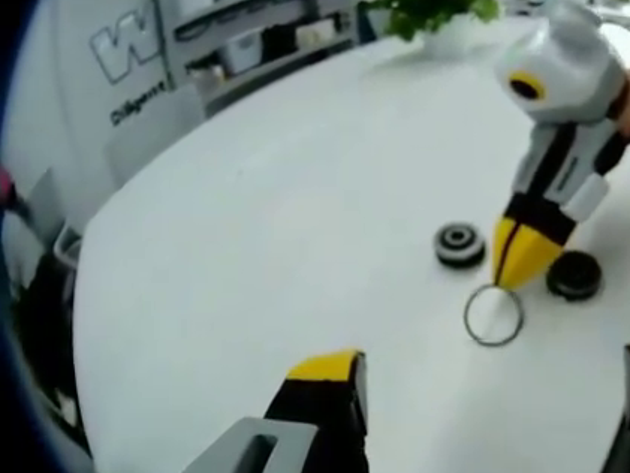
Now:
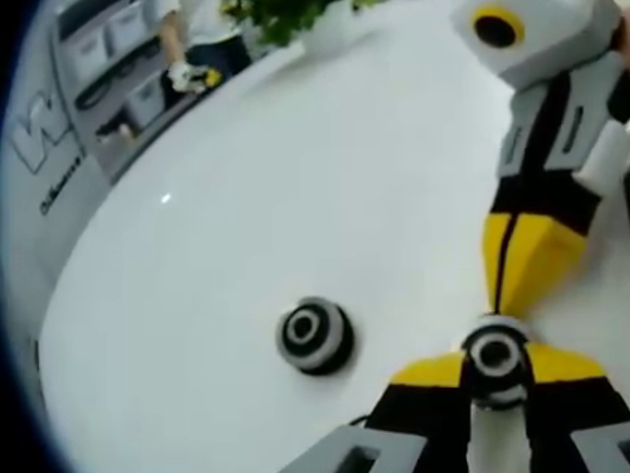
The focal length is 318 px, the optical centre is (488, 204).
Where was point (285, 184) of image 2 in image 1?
[426, 153]
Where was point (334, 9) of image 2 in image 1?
[458, 20]
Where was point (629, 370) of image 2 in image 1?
out of view
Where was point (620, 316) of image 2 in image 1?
out of view
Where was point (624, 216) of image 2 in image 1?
out of view
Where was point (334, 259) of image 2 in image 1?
[471, 206]
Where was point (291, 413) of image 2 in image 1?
[427, 289]
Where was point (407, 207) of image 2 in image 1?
hidden
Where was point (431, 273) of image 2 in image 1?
hidden
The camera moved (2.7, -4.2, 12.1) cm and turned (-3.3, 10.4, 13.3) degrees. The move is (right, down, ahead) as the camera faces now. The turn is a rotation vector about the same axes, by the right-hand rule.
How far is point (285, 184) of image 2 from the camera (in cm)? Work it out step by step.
In image 1: (426, 153)
Lens distortion: too large to triangulate
Depth by eye: about 26.1 cm
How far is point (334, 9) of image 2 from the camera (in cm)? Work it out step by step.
In image 1: (458, 20)
Lens distortion: too large to triangulate
Depth by eye: about 58.3 cm
